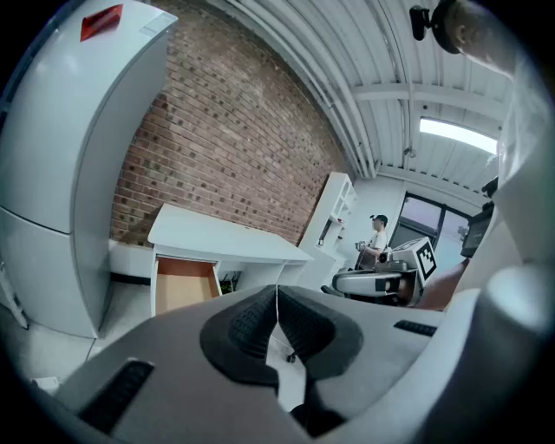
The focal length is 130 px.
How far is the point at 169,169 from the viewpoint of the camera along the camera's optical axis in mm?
762

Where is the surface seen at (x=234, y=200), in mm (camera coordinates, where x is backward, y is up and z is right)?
(-1195, 204, -401)

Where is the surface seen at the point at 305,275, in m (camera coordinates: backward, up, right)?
(-1.784, -0.763, 0.410)

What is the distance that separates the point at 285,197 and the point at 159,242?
1.377 meters

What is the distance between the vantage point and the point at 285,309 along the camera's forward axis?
0.290ft

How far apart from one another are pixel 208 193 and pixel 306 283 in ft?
5.430

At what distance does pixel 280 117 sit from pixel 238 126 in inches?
20.20

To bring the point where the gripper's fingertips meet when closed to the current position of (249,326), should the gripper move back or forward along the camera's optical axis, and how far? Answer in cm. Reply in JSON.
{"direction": "back", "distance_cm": 4.5}

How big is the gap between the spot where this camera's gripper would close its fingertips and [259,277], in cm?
121.7

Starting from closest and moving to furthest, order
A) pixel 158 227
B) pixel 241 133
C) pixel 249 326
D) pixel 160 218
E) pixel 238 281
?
pixel 249 326 → pixel 158 227 → pixel 160 218 → pixel 241 133 → pixel 238 281

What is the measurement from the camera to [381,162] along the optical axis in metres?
2.458

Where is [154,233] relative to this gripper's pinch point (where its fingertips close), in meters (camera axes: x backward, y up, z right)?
(-0.302, 0.008, -0.498)

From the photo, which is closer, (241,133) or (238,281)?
(241,133)

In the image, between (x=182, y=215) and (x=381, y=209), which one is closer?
(x=182, y=215)

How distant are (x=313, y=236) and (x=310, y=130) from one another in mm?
1470

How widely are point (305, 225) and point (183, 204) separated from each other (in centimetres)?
168.1

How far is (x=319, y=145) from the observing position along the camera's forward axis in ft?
5.529

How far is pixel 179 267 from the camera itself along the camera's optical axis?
55.4 cm

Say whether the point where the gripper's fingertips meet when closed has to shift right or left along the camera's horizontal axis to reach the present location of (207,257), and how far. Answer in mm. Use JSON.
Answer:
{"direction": "left", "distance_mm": 355}

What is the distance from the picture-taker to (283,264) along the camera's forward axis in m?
1.040

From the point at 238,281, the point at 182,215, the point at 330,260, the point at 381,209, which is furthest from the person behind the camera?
the point at 381,209

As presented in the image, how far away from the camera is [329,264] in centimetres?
161.0

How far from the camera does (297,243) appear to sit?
209.9cm

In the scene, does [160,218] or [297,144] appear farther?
[297,144]

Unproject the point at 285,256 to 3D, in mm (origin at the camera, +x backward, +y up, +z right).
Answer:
(-969, -257, 65)

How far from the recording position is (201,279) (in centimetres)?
65.3

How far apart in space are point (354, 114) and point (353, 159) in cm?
121.7
